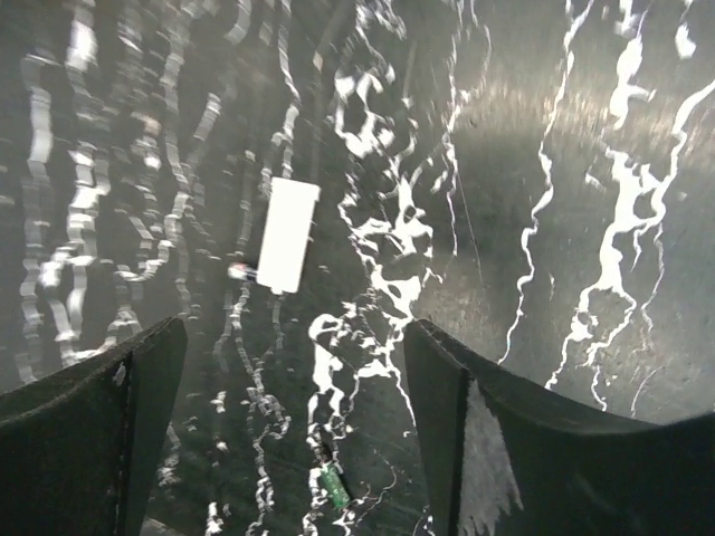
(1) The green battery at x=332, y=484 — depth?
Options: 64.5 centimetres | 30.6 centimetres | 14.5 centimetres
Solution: 30.6 centimetres
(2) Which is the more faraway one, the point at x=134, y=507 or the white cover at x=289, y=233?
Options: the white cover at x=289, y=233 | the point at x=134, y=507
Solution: the white cover at x=289, y=233
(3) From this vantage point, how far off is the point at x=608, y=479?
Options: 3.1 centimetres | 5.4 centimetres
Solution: 5.4 centimetres
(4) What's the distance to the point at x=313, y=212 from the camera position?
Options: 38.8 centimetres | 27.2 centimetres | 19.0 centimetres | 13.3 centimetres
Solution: 27.2 centimetres
